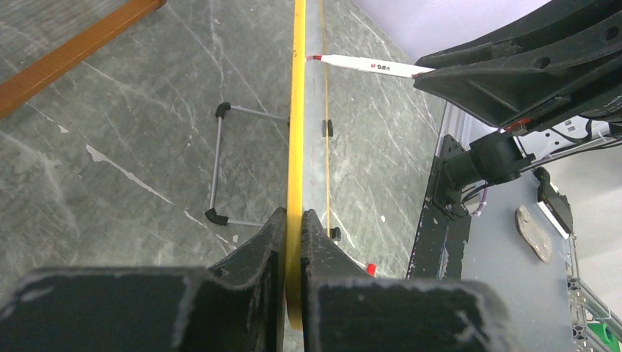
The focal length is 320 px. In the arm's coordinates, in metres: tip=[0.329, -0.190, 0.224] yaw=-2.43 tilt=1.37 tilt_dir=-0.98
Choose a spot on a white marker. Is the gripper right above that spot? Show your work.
White marker: at (368, 65)
Where the gripper would land: (190, 274)
Gap right in the picture ≈ 0.059 m
Gap up in the picture ≈ 0.130 m
Picture right, in the arm's axes = (cos(yaw), sin(yaw)) = (cos(-2.43), sin(-2.43)) = (-0.757, -0.653)
Picture up, in the arm's axes = (-sin(yaw), cos(yaw)) = (0.653, -0.757)
Move = gap right × picture right + gap up × picture up = 0.059 × (-0.757, -0.653) + 0.130 × (0.653, -0.757) = (0.040, -0.137) m
Goal = tip + move = (0.329, -0.190) + (0.040, -0.137) = (0.369, -0.327) m
Distance to move = √(0.040² + (-0.137)²) = 0.143 m
Lined up (within 0.02 m)? 0.143 ≥ 0.02, so no
